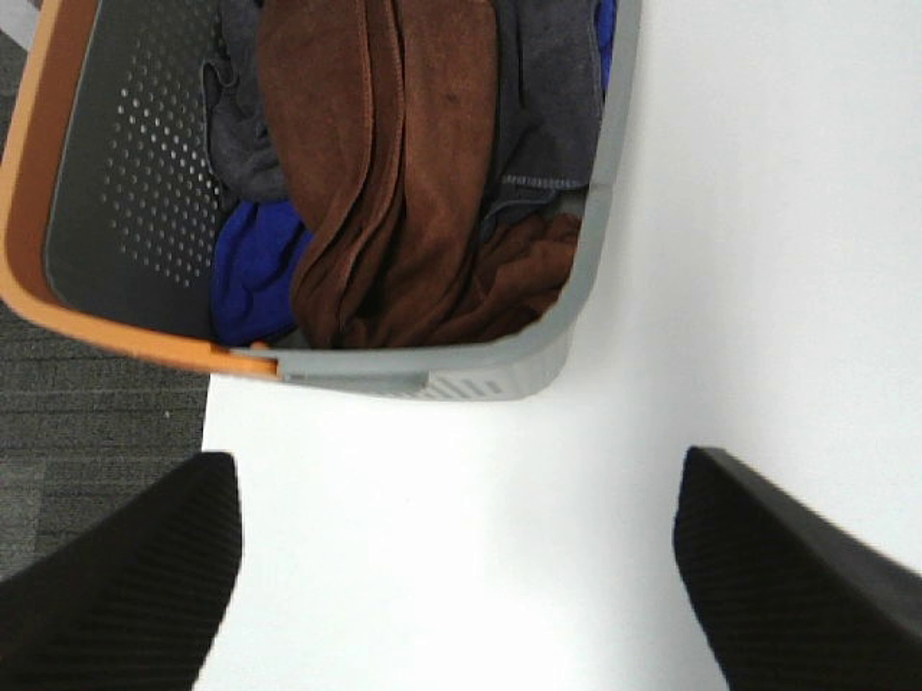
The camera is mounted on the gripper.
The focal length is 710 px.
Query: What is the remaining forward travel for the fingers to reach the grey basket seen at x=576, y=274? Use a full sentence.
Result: Measured along the approach axis, the fingertips are short of the grey basket seen at x=576, y=274 by 15.5 cm.
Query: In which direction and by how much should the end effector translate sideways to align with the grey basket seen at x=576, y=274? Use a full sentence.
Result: The lateral move that lines the hand up with the grey basket seen at x=576, y=274 is 4.7 cm to the right.
